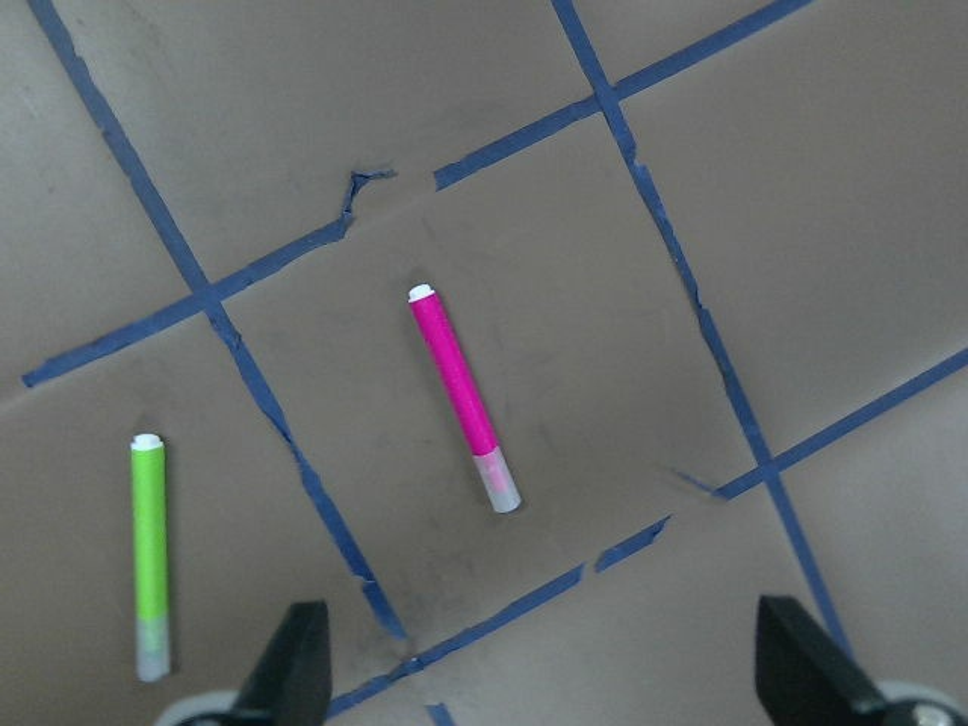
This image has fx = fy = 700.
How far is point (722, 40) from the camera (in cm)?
38.9
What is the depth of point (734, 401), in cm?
41.3
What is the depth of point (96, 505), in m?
0.371
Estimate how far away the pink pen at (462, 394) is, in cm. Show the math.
Actual size ~ 13.4 cm
Edges: (418, 287), (511, 510)
Size in pixels = sqrt((511 - 418)**2 + (510 - 287)**2) = 242 px
Depth = focal length * actual size / size in pixels = 700 * 13.4 / 242 = 38.8 cm
